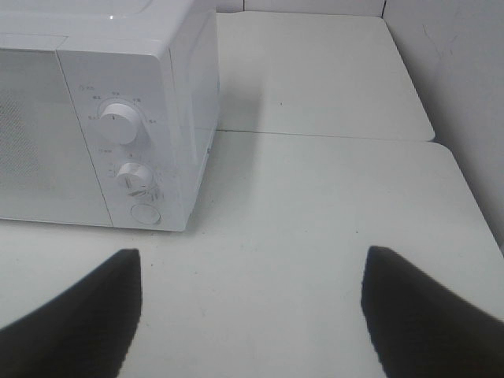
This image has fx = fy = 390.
Work out how much the end effector should move sideways and vertically to point at the microwave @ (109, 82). Roughly is fine.
Answer:
125mm left; 21mm up
Relative to where the hand is now, is the round button @ (144, 213) left or right?
Answer:
Left
Is the round button @ (144, 213) beyond where the jaws end up after a 540mm advance along their pointing direction?
Answer:
No
Tell me the distance between the camera and the microwave. Roughly is fine.
Answer:
363mm
